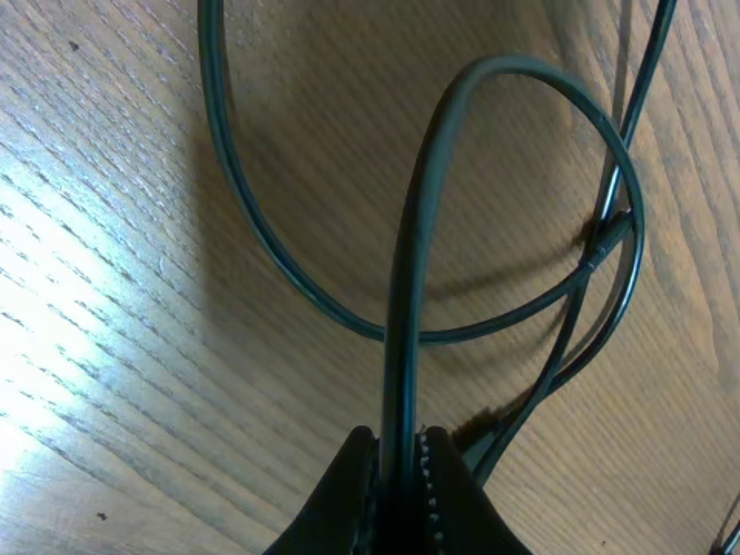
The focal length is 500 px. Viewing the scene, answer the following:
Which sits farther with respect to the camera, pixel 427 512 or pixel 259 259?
pixel 259 259

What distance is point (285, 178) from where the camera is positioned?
0.14 m

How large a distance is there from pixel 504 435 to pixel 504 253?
0.248ft

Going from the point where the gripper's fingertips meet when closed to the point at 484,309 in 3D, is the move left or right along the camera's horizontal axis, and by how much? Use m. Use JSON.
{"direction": "right", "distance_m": 0.037}

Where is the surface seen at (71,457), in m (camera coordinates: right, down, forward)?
(-0.084, 0.051, 0.145)

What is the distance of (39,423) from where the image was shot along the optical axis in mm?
139

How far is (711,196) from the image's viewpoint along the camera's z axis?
0.662 feet

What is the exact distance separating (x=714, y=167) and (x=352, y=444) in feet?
0.66

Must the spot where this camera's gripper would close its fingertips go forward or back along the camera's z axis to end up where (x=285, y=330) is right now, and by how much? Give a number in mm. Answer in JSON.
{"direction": "forward", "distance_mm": 60}

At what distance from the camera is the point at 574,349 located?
200 millimetres

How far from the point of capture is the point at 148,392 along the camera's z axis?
147mm

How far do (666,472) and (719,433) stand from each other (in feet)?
0.13

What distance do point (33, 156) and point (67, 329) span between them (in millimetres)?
44

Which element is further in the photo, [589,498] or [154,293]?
[589,498]

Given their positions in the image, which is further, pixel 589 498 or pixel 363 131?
pixel 589 498

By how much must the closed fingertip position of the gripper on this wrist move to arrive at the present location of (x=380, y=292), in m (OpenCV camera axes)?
(-0.001, -0.029, 0.067)

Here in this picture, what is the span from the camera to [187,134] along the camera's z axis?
0.13 metres

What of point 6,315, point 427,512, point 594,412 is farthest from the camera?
point 594,412

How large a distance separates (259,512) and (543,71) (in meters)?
0.17

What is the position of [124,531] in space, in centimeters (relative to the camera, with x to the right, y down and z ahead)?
(-7.5, 7.8, 15.7)

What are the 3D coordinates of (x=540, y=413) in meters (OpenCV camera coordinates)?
(0.071, 0.057, 0.204)

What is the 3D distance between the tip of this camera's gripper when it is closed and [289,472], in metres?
0.09

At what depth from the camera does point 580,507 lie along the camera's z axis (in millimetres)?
232

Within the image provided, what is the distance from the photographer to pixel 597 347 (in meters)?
0.20

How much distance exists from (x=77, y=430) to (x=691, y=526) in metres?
0.31

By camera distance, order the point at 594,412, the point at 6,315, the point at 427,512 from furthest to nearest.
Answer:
1. the point at 594,412
2. the point at 6,315
3. the point at 427,512

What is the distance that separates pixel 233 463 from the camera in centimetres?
16.3
